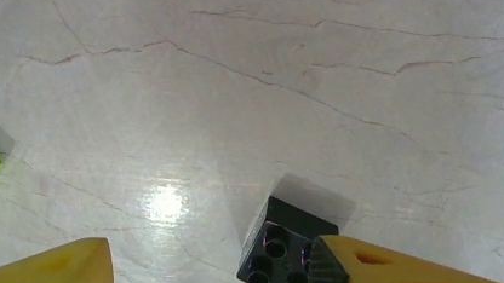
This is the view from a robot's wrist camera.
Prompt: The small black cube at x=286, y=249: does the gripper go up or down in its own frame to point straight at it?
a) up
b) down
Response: b

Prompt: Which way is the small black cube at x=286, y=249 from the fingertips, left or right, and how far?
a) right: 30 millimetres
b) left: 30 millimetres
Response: a

